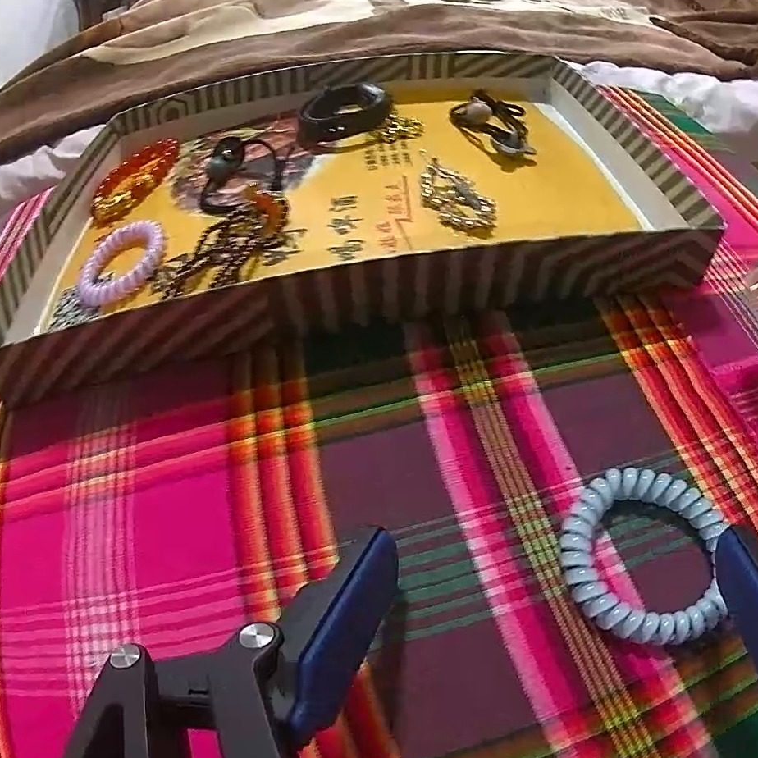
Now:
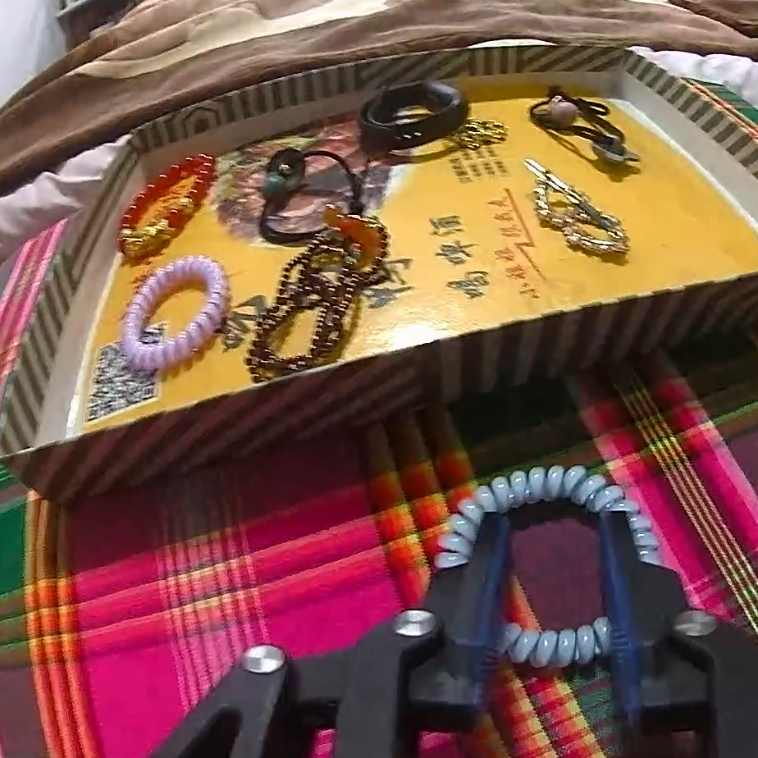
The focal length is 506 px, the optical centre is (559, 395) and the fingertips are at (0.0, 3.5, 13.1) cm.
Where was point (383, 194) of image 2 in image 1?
[302, 177]
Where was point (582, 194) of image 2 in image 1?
[466, 179]
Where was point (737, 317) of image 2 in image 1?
[573, 280]
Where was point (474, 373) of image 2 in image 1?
[316, 312]
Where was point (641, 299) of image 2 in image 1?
[454, 252]
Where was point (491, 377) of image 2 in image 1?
[333, 318]
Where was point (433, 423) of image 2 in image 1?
[287, 356]
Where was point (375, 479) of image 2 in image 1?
[234, 395]
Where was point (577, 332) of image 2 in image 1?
[399, 281]
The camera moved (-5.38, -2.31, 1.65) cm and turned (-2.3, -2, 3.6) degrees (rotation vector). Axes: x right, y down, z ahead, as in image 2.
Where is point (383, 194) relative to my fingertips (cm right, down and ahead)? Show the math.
In image 1: (302, 177)
Lens distortion: too large to triangulate
Depth by eye: about 20.2 cm
Right of the camera: about -7.8 cm
Down from the camera: about -9.0 cm
From the fingertips = (right, down, depth) - fingertips = (-7.8, -9.0, 20.2) - (0.0, 3.5, 13.1) = (-7.8, -12.5, 7.1) cm
Between the fingers? no
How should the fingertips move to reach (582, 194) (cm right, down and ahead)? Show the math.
In image 1: (466, 179)
Lens distortion: too large to triangulate
Depth by eye: about 20.5 cm
Right of the camera: about 1.0 cm
Down from the camera: about -8.7 cm
From the fingertips = (right, down, depth) - fingertips = (1.0, -8.7, 20.5) - (0.0, 3.5, 13.1) = (1.0, -12.2, 7.4) cm
Between the fingers? no
